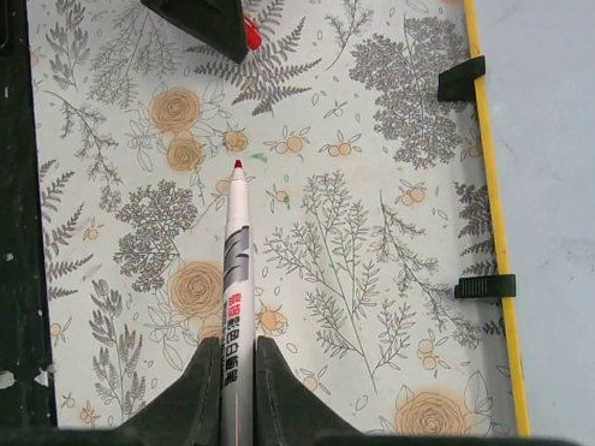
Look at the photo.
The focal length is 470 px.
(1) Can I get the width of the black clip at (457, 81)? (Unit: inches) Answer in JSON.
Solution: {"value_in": 0.9}
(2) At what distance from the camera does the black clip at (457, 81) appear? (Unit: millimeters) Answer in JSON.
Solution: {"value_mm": 318}
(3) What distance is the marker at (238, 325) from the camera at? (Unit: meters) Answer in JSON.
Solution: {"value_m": 0.139}
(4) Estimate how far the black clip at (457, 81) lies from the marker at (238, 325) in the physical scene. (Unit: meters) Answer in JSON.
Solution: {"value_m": 0.276}
